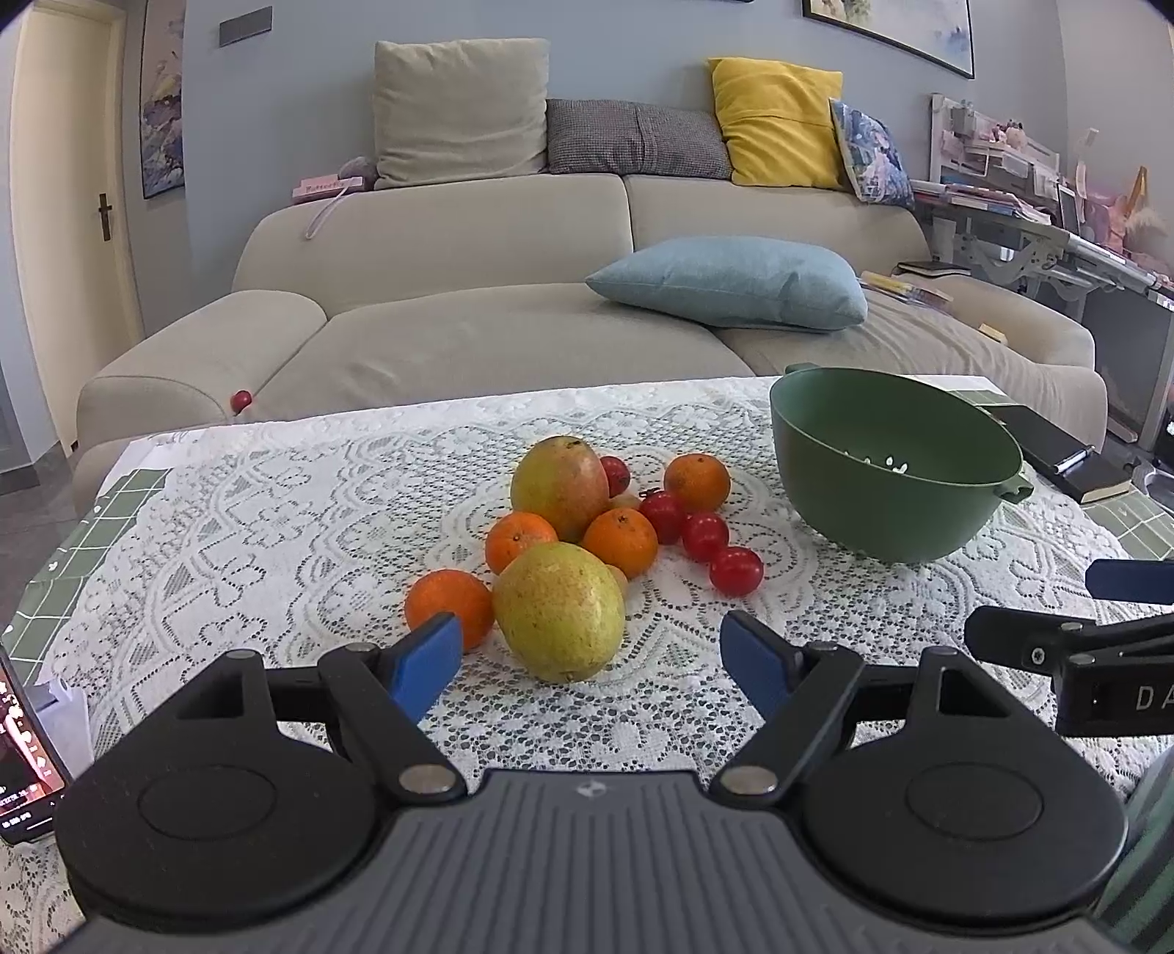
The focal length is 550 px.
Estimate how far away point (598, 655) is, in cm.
24.0
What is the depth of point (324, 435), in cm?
52.0
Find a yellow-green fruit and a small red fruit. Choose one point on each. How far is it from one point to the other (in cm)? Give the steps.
Yellow-green fruit: at (556, 601), depth ~ 23.8 cm
Small red fruit: at (662, 508), depth ~ 34.9 cm
Difference in the image plane ~ 7.1 cm
Depth difference = 34.9 - 23.8 = 11.1 cm
Distance = sqrt(difference in the image plane**2 + depth difference**2) = sqrt(7.1**2 + 11.1**2) = 13.2 cm
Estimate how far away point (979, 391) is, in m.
0.641
